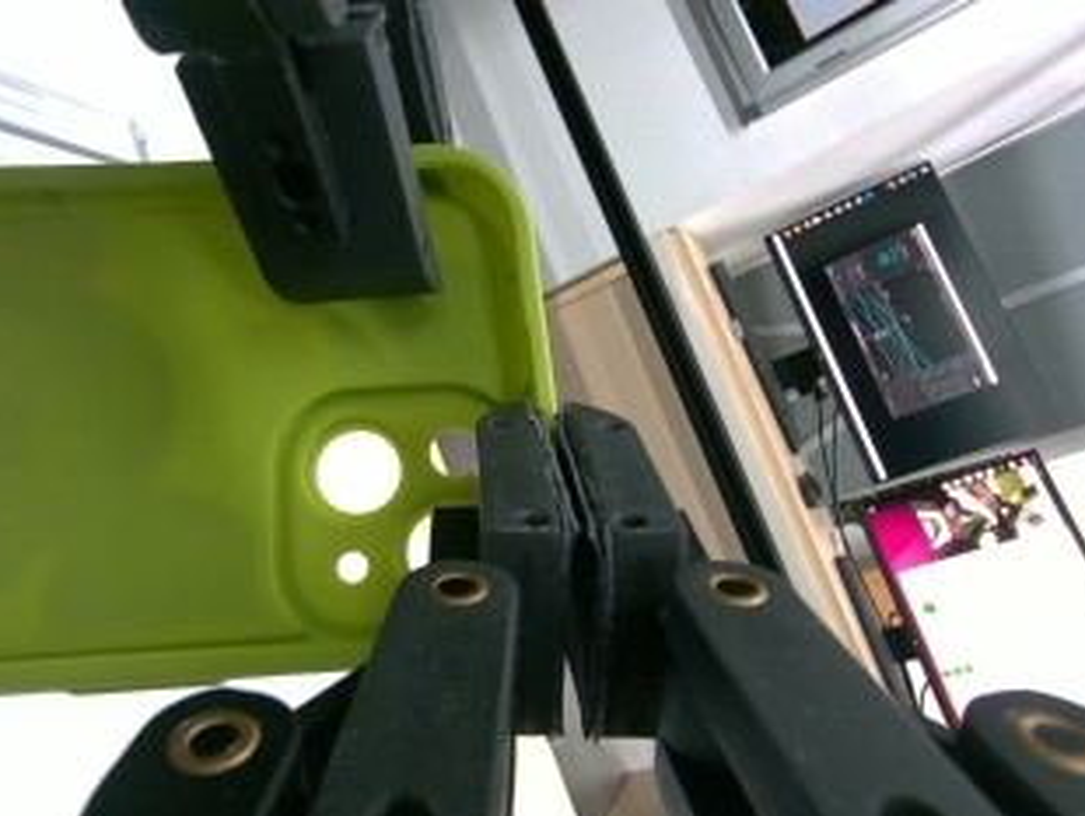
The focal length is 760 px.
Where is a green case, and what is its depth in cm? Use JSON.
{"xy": [47, 404], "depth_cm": 9.9}
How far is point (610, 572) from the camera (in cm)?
7.3
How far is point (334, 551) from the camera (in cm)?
9.9
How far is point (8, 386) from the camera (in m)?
0.099
